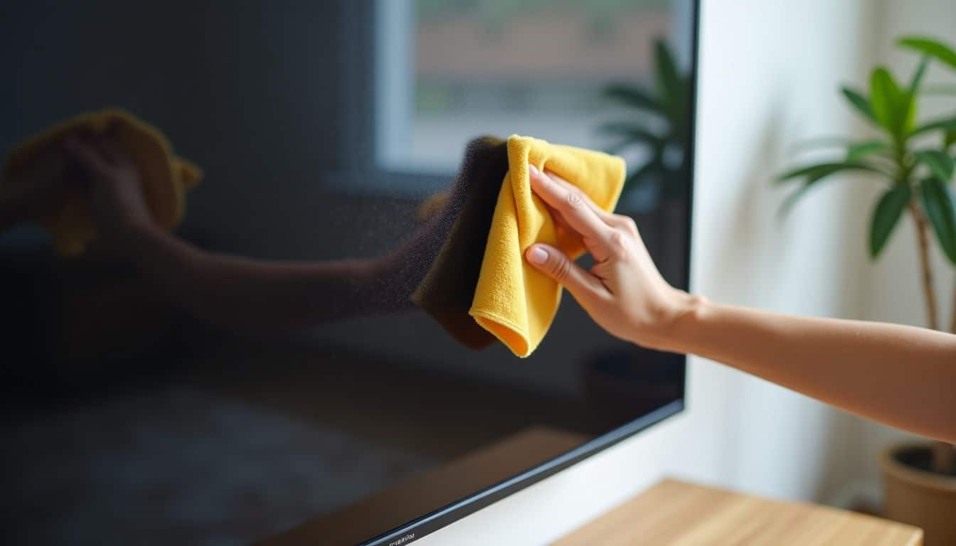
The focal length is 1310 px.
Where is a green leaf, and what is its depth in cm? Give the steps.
Location: (824, 170)
Endpoints: (777, 177), (880, 170)
Apparent size = sqrt((880 - 777)**2 + (177 - 170)**2) = 103 px
Real size ~ 13.8 cm
Distance from the camera = focal length * real size / apparent size = 1310 * 13.8 / 103 = 175.5 cm
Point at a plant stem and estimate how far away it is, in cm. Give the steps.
Location: (925, 266)
Endpoints: (914, 202), (934, 329)
Apparent size = sqrt((934 - 914)**2 + (329 - 202)**2) = 129 px
Real size ~ 18.1 cm
Distance from the camera = focal length * real size / apparent size = 1310 * 18.1 / 129 = 183.8 cm
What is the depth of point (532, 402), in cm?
126.0
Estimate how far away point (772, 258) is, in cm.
183.4
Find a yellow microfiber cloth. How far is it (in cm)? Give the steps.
Location: (530, 225)
Endpoints: (497, 335), (570, 146)
Apparent size = sqrt((570 - 497)**2 + (335 - 146)**2) = 203 px
Real size ~ 17.2 cm
Distance from the camera = focal length * real size / apparent size = 1310 * 17.2 / 203 = 111.0 cm
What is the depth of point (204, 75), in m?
0.909
